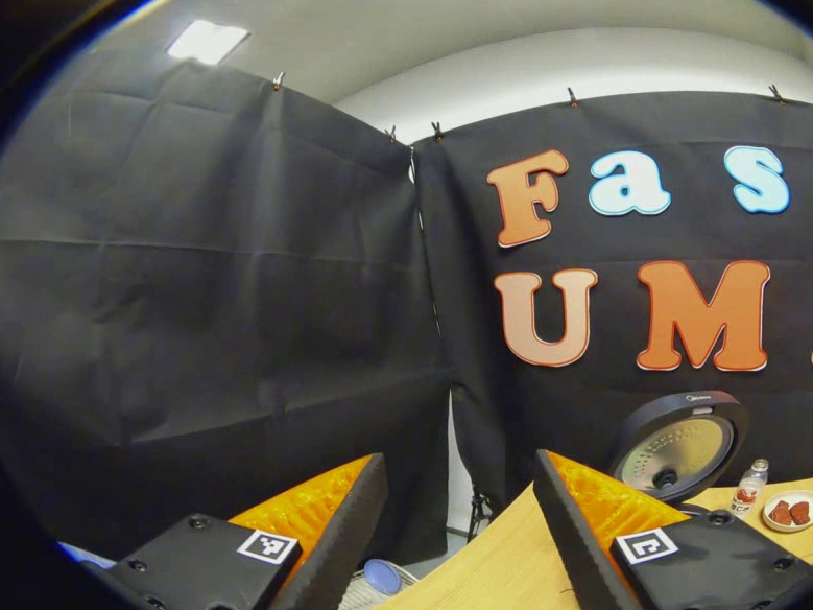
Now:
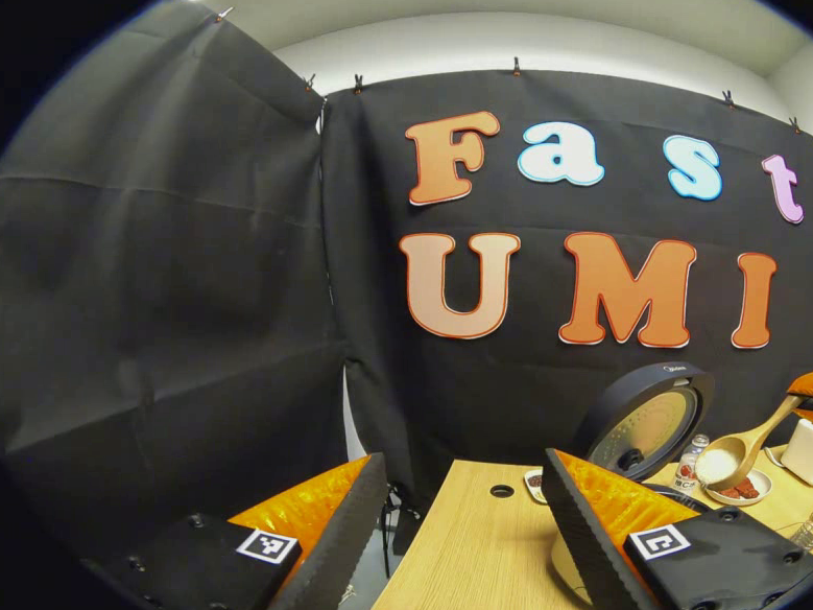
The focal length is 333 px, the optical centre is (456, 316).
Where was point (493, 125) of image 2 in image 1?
[562, 164]
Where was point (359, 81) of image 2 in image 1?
[437, 129]
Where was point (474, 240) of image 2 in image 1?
[556, 277]
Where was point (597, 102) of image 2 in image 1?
[654, 124]
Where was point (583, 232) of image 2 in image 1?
[655, 261]
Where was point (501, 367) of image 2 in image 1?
[587, 391]
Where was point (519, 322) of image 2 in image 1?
[602, 350]
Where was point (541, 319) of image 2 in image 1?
[621, 347]
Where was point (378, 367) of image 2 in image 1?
[480, 390]
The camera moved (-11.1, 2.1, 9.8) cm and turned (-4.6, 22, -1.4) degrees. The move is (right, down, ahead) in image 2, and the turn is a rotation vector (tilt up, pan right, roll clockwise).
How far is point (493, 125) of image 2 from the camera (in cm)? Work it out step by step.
Same point in image 1: (562, 164)
Lens distortion: too large to triangulate
Estimated depth ≈ 80.9 cm
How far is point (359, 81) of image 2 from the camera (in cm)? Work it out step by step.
Same point in image 1: (437, 129)
Lens distortion: too large to triangulate
Estimated depth ≈ 87.3 cm
